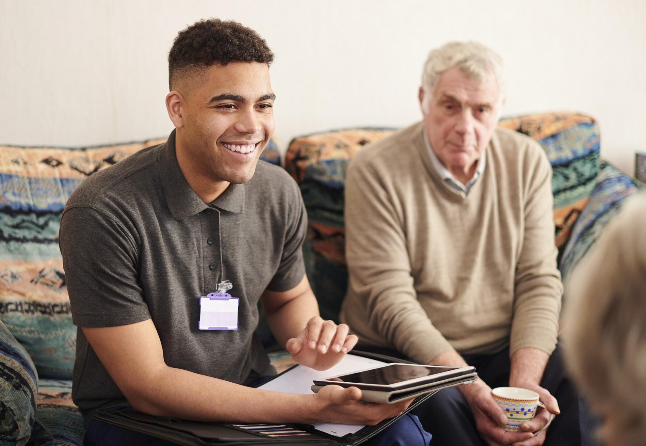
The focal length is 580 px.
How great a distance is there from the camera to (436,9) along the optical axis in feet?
8.11

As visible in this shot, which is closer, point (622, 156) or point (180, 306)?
point (180, 306)

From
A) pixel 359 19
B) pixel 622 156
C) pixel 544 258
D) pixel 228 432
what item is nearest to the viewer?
pixel 228 432

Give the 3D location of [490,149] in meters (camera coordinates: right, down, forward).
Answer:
(0.57, -0.25, 1.99)

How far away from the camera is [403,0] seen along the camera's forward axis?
241cm

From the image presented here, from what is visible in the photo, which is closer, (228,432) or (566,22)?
(228,432)

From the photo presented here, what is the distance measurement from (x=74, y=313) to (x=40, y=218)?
2.13 ft

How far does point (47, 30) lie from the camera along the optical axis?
6.54 feet

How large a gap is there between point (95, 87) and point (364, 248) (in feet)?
3.71

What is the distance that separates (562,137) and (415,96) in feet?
2.07

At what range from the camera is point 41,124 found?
2.05m

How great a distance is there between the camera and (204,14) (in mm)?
2154

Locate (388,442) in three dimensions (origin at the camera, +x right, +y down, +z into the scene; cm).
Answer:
(13, 45, 120)

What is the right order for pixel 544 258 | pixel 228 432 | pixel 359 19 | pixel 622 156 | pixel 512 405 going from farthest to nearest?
pixel 622 156 > pixel 359 19 > pixel 544 258 > pixel 512 405 > pixel 228 432

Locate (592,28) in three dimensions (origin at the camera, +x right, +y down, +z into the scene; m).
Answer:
(1.24, -0.90, 2.69)

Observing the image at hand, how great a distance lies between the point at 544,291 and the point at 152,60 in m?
1.57

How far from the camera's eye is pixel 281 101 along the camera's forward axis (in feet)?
7.59

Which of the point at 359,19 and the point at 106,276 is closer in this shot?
the point at 106,276

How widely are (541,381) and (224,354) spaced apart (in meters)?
0.90

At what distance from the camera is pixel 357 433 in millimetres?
1128

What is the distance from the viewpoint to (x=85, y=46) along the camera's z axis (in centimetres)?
204

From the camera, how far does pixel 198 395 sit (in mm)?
1206

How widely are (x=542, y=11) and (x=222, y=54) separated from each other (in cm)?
192
